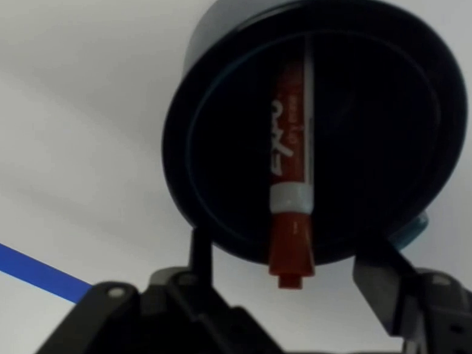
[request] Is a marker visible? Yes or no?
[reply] Yes.
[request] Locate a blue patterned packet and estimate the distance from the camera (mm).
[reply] I can't find the blue patterned packet in this picture.
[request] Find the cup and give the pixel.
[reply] (451, 115)
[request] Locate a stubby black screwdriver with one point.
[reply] I don't see a stubby black screwdriver.
